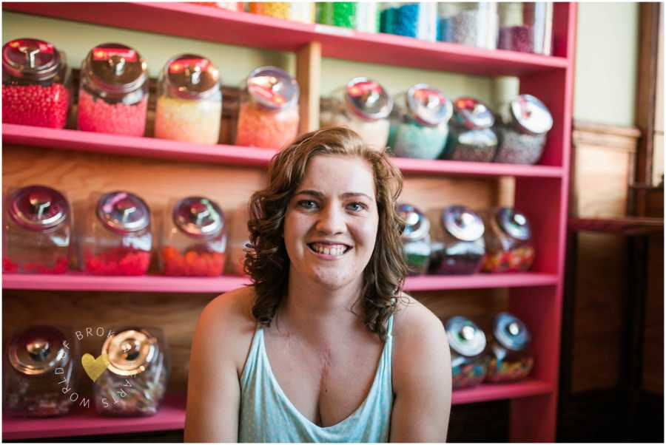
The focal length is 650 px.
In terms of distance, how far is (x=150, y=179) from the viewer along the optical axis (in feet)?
6.95

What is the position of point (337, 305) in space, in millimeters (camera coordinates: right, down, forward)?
(8, 157, 1224)

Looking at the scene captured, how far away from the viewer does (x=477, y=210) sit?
7.89 feet

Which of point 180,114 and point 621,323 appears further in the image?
point 621,323

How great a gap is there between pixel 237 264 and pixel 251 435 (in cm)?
83

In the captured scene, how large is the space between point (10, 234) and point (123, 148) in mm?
381

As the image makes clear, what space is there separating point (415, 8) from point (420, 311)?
118cm

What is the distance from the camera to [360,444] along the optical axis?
1.15 meters

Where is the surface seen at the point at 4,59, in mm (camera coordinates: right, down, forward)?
(-838, -416, 1655)

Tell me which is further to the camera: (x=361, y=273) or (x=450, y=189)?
(x=450, y=189)

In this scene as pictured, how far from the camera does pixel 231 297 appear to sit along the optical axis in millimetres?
1280

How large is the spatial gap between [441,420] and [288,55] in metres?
1.46

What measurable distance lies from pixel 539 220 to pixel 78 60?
5.46 feet

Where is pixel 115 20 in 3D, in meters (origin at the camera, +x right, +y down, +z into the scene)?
(-0.65, -0.60, 1.94)

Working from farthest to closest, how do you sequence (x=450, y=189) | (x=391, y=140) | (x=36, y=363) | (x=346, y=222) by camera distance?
(x=450, y=189), (x=391, y=140), (x=36, y=363), (x=346, y=222)

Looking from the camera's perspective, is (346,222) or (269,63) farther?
(269,63)

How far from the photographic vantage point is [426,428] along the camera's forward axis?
3.82ft

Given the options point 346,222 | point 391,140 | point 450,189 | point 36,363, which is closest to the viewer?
point 346,222

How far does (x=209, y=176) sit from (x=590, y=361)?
1.72 meters

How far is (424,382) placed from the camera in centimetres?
117

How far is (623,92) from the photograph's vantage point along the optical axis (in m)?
2.74

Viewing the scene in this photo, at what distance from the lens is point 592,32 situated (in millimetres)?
2684

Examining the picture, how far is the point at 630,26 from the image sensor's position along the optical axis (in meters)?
2.75
